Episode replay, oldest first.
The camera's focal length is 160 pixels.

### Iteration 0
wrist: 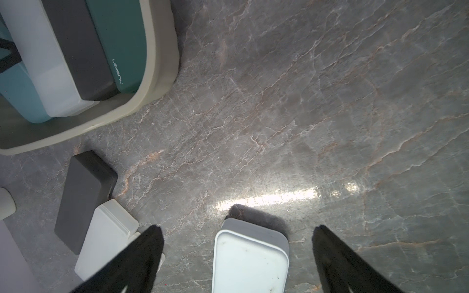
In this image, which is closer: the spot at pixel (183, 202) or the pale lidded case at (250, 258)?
The pale lidded case at (250, 258)

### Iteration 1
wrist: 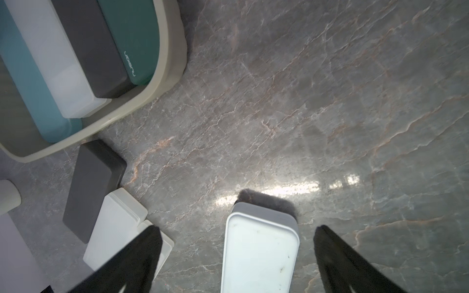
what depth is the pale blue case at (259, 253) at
0.200 metres
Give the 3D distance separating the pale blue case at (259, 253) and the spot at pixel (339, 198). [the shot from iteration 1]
0.114 metres
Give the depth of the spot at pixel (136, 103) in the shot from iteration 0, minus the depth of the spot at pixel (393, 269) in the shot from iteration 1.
-0.045 metres
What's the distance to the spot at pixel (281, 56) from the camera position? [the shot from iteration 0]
0.163 metres
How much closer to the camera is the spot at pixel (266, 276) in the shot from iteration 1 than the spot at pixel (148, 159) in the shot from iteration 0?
0.036 metres
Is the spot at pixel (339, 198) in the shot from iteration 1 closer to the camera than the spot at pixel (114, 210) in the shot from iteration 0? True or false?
True
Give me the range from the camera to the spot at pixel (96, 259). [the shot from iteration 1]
0.311 metres
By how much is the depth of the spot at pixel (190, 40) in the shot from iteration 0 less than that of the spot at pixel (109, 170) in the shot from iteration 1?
0.061 metres
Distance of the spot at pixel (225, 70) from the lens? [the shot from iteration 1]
0.192 metres
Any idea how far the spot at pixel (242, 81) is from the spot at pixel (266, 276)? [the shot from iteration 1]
0.225 metres
